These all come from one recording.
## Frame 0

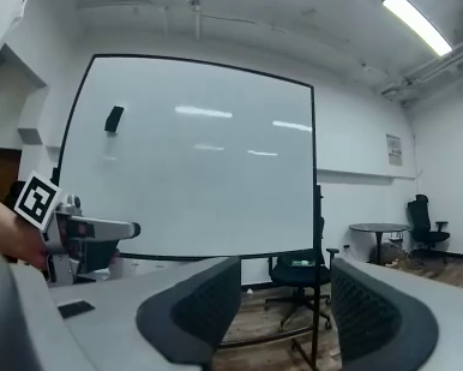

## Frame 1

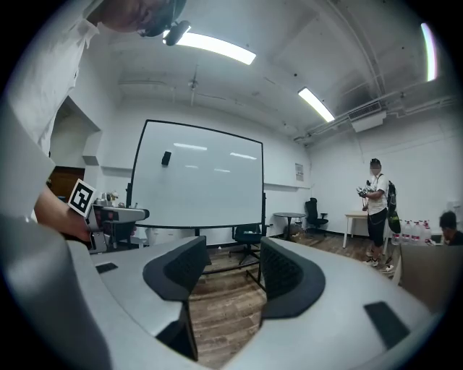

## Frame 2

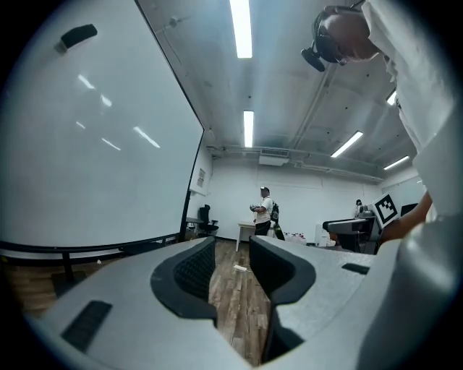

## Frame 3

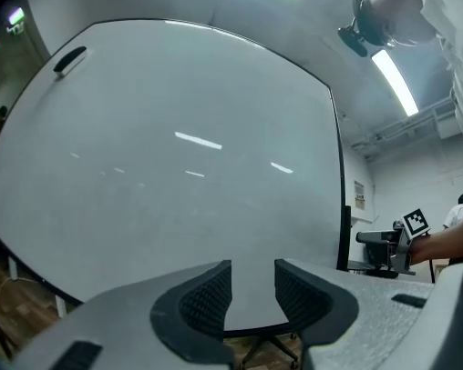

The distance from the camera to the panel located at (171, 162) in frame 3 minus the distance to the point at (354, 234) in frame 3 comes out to -1.65 m.
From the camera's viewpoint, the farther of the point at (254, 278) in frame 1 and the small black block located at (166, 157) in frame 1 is the point at (254, 278) in frame 1.
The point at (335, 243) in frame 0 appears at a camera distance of 2.16 m.
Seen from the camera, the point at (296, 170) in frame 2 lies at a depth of 3.99 m.
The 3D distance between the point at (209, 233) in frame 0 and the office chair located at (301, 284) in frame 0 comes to 1.00 m.
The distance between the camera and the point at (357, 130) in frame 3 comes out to 1.95 m.
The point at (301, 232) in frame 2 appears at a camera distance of 3.41 m.
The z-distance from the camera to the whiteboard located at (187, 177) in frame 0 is 0.77 m.
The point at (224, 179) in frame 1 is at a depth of 0.99 m.
